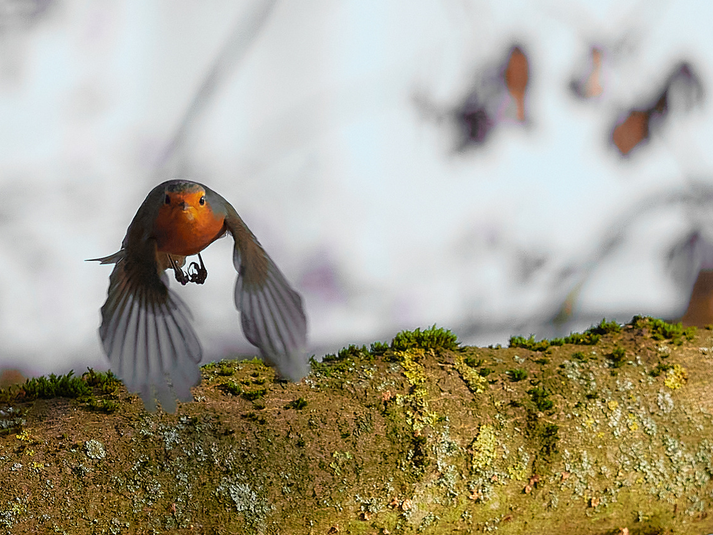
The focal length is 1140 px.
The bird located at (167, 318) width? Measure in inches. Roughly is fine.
Approximately 4 inches.
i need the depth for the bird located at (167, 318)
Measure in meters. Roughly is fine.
Maybe 0.51 meters.
